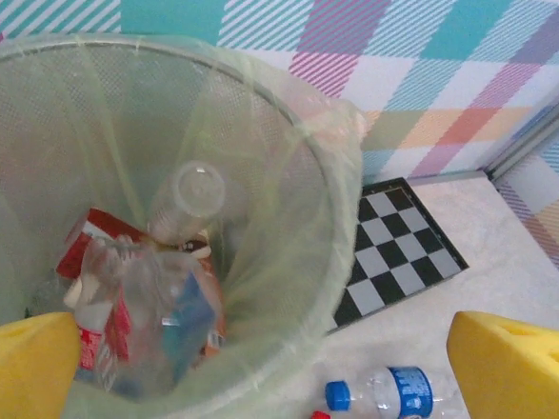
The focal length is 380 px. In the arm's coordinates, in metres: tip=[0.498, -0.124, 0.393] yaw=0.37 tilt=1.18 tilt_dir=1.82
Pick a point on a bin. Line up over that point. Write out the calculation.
Bin: pixel (342, 199)
Spot straight below the gripper: (204, 406)
Offset right in the picture ≈ 0.075 m
Offset up in the picture ≈ 0.119 m
Picture right, in the arm's axes = (cos(yaw), sin(yaw)) = (cos(0.37), sin(0.37)) = (0.932, 0.362)
Picture up, in the arm's axes = (-sin(yaw), cos(yaw)) = (-0.362, 0.932)
Move = offset right × picture right + offset up × picture up = 0.075 × (0.932, 0.362) + 0.119 × (-0.362, 0.932) = (0.027, 0.138) m
Target = tip + move = (0.498, -0.124) + (0.027, 0.138) = (0.525, 0.014) m
Length of the move = √(0.027² + 0.138²) = 0.141 m
Already lined up (within 0.02 m)? 0.141 ≥ 0.02, so no
